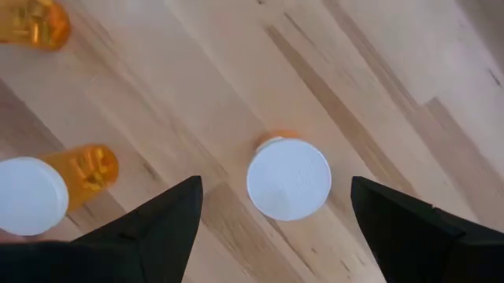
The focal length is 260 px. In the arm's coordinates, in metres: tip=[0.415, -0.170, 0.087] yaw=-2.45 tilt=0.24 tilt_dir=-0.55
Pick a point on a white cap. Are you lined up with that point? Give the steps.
White cap: pixel (34, 192)
Where the gripper would land: (281, 171)
Error right in the image: about -0.135 m
Error up in the image: about -0.014 m
Image right, in the arm's axes = (cos(yaw), sin(yaw)) = (cos(-2.45), sin(-2.45)) = (-0.770, -0.638)
Image up, in the arm's axes = (-sin(yaw), cos(yaw)) = (0.638, -0.770)
Move = error right * image right + error up * image up = -0.135 * (-0.770, -0.638) + (-0.014) * (0.638, -0.770) = (0.095, 0.097) m
Goal = tip + move = (0.415, -0.170) + (0.095, 0.097) = (0.510, -0.073) m
Length of the move = sqrt(0.095^2 + 0.097^2) = 0.136 m
Lined up (within 0.02 m)? 0.136 >= 0.02, so no
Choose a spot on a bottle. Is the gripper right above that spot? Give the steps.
Bottle: pixel (50, 183)
Where the gripper would land: (281, 171)
Error right in the image: about -0.126 m
Error up in the image: about -0.008 m
Image right, in the arm's axes = (cos(yaw), sin(yaw)) = (cos(-2.45), sin(-2.45)) = (-0.770, -0.638)
Image up, in the arm's axes = (-sin(yaw), cos(yaw)) = (0.638, -0.770)
Move = error right * image right + error up * image up = -0.126 * (-0.770, -0.638) + (-0.008) * (0.638, -0.770) = (0.092, 0.087) m
Goal = tip + move = (0.415, -0.170) + (0.092, 0.087) = (0.507, -0.083) m
Length of the move = sqrt(0.092^2 + 0.087^2) = 0.127 m
Lined up (within 0.02 m)? 0.127 >= 0.02, so no
